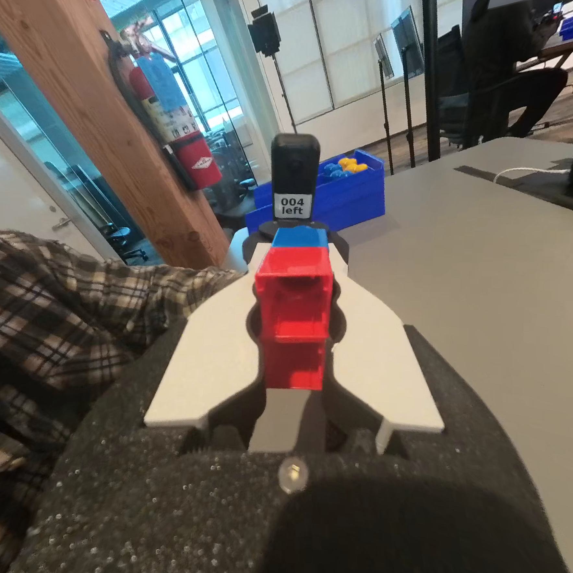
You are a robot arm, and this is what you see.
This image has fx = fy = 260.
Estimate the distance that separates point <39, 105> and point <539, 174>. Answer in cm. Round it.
Estimated: 520 cm.
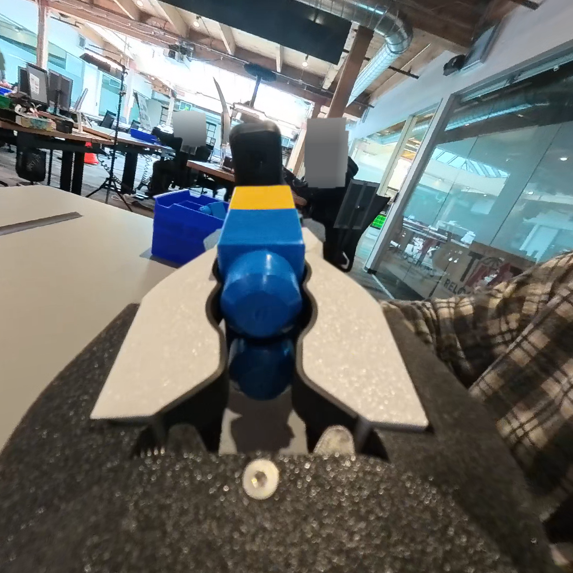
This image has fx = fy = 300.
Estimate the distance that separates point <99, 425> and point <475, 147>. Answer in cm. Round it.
Estimated: 385 cm.
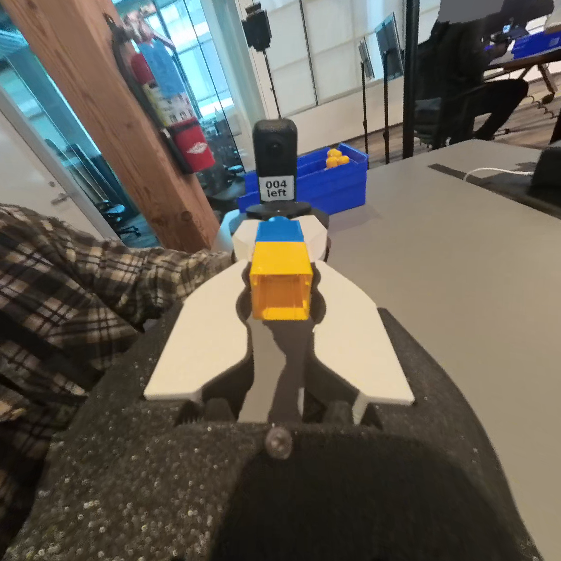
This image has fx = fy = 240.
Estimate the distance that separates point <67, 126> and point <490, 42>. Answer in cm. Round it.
Estimated: 517 cm.
